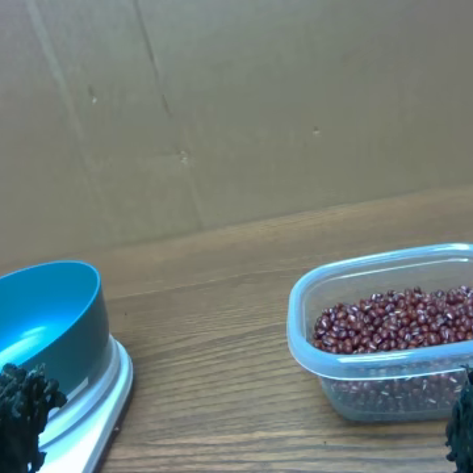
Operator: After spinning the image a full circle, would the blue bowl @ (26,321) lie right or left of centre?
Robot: left
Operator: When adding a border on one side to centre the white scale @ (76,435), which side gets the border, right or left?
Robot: left
